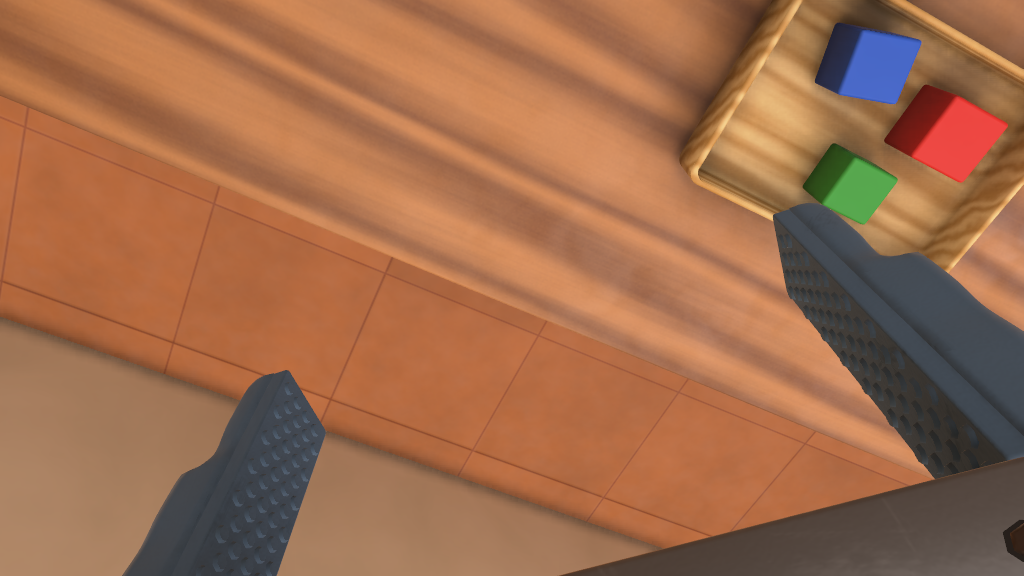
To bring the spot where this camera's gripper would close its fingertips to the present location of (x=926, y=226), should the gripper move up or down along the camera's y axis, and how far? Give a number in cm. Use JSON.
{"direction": "up", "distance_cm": 4.9}

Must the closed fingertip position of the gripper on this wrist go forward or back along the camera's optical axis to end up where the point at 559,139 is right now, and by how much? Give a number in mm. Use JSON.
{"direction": "forward", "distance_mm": 263}

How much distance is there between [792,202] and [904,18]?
116 mm

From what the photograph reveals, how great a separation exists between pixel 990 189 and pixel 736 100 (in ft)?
0.58

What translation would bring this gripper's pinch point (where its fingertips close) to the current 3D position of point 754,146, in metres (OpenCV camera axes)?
(0.143, -0.095, 0.262)

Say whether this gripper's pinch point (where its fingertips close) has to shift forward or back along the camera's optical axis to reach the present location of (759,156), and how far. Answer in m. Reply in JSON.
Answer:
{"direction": "forward", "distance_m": 0.265}

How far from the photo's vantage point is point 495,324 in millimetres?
1332

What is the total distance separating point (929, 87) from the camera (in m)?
0.39

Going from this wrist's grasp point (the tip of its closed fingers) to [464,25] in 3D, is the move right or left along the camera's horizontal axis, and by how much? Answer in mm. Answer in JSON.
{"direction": "left", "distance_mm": 31}

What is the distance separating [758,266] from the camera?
0.46 metres

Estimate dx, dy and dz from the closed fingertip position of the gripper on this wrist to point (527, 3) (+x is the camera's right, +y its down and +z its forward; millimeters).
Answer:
(4, -168, 228)

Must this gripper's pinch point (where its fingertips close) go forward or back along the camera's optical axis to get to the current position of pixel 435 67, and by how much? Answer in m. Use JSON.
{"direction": "forward", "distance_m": 0.243}

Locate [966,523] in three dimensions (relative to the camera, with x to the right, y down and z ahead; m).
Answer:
(0.038, 0.020, 0.057)

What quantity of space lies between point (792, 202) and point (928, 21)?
121mm

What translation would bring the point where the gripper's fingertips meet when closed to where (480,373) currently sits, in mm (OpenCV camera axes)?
(-68, 163, 1230)

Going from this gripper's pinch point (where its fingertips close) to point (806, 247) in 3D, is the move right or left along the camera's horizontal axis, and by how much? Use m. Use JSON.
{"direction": "right", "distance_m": 0.050}

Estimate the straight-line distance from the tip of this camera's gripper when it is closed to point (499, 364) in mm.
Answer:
1230

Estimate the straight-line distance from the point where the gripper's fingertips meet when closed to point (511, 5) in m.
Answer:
0.28

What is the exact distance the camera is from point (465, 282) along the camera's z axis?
461mm

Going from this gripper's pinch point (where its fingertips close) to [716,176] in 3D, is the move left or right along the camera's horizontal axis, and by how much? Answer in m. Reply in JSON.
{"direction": "right", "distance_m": 0.121}
